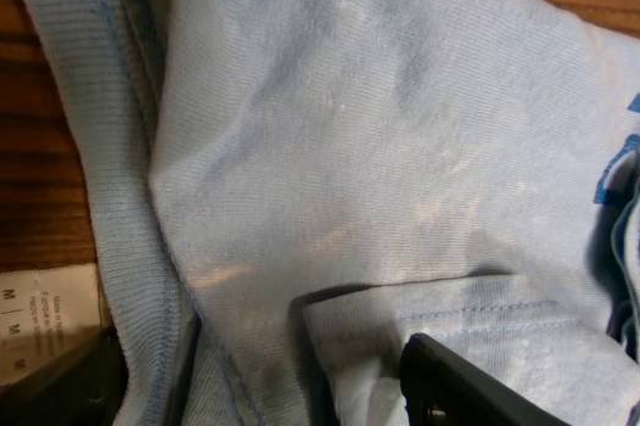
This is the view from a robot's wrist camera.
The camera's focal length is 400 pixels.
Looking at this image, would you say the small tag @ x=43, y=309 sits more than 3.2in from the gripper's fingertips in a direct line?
no
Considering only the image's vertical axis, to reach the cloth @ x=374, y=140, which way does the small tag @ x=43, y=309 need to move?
up
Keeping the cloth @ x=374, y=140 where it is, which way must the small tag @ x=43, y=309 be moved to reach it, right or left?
right
